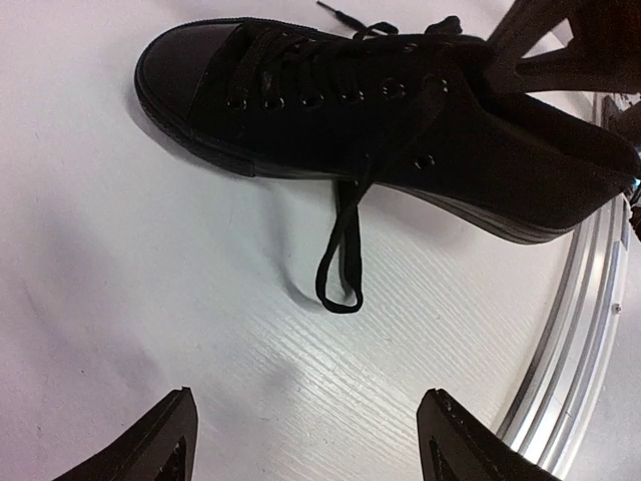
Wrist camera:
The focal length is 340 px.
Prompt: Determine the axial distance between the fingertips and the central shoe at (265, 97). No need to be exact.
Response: Roughly 9cm ahead of the tips.

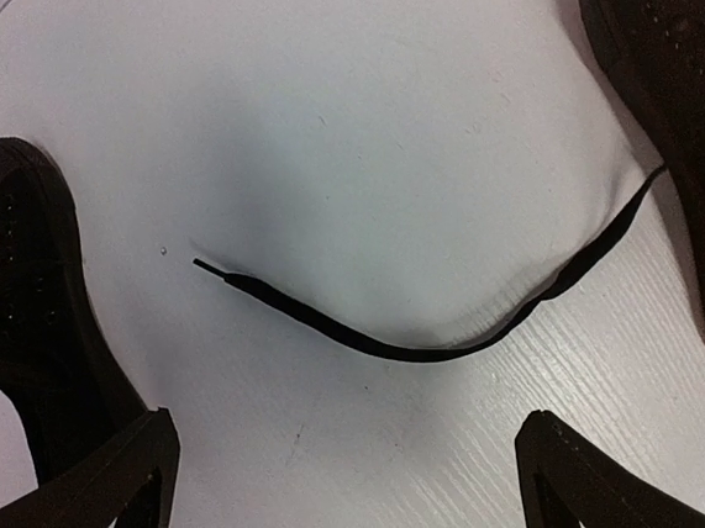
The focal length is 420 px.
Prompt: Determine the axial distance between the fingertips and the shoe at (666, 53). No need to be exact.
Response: Roughly 10cm ahead of the tips.

